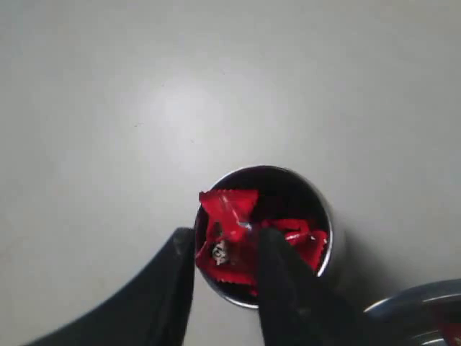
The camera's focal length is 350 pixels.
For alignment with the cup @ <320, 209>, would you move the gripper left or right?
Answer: Right.
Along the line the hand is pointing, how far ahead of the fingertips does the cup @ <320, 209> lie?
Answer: Approx. 4.1 cm.
